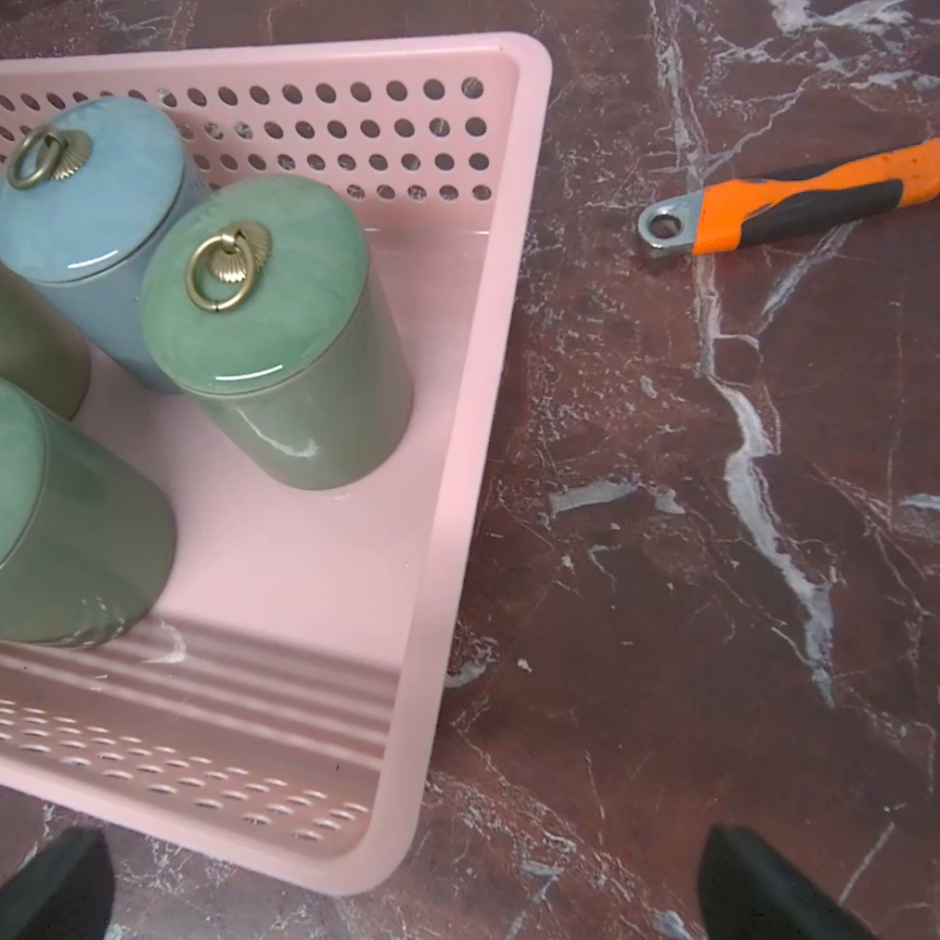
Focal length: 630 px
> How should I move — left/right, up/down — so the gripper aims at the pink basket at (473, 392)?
Right by 19 mm, up by 35 mm
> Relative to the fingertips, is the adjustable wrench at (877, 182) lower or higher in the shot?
Higher
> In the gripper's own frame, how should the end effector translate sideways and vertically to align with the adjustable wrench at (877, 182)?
Right by 188 mm, up by 83 mm
